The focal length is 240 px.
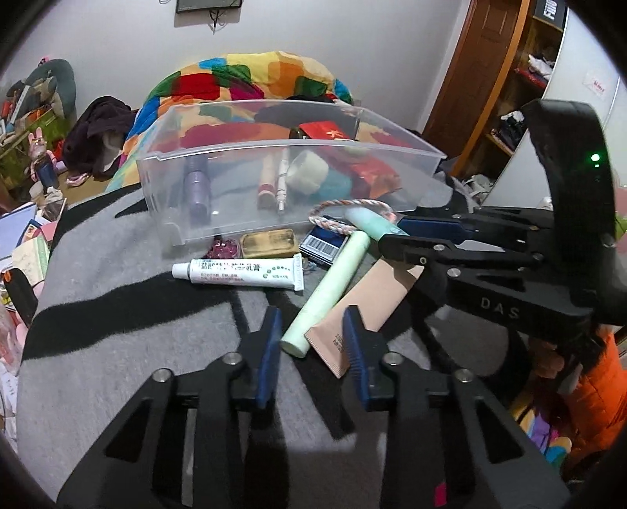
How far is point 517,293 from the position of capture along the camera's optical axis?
7.3 centimetres

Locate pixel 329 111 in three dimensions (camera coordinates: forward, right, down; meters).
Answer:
(0.280, 0.021, -0.187)

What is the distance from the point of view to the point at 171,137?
18.2cm

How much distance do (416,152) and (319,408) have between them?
0.20 m

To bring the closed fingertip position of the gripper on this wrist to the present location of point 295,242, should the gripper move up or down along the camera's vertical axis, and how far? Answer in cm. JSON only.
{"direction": "up", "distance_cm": 4.2}

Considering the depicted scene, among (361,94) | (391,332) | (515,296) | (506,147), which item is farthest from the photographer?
(361,94)

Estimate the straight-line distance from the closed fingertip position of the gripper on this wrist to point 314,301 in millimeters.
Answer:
8

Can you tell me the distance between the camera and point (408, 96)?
1.84 metres

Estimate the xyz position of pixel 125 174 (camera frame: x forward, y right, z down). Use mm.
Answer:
(330, -351, -146)

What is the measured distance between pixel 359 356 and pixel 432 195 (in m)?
0.28

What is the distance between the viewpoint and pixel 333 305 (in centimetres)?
13.7

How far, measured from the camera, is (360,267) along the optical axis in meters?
0.18

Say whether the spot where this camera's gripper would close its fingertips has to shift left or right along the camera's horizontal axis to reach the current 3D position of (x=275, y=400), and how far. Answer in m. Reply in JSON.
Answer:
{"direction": "left", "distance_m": 0.019}

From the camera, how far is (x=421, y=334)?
0.14 m

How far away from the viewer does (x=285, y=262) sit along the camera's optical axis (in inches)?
6.05

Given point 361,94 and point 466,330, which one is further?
point 361,94

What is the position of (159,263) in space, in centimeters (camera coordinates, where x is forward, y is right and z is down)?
(14.7, -11.1, 0.8)

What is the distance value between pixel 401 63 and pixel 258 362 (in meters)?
2.35

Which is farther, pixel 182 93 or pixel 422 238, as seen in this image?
pixel 182 93

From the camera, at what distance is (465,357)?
0.13m

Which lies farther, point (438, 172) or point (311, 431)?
point (438, 172)

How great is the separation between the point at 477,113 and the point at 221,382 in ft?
7.67

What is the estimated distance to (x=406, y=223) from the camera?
0.587 feet

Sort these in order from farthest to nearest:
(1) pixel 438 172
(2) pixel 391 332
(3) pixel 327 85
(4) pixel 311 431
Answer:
(3) pixel 327 85 > (1) pixel 438 172 > (2) pixel 391 332 > (4) pixel 311 431

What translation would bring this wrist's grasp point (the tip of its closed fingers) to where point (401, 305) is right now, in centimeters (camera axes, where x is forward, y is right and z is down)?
(2.6, 6.1, 0.2)

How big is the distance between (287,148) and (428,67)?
246.2cm

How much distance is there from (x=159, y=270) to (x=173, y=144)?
0.13 m
